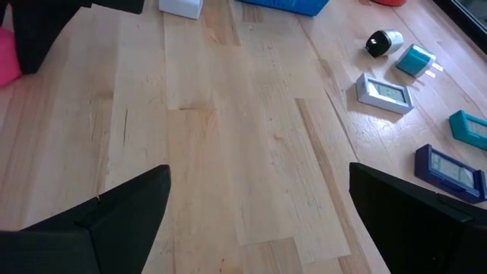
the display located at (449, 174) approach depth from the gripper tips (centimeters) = 12
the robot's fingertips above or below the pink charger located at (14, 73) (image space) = below
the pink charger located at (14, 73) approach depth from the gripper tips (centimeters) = 11
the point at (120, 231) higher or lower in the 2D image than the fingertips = lower
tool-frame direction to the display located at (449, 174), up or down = down
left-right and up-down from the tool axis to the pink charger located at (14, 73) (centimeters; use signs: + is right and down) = (-20, -3)
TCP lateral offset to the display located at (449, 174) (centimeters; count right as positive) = 20
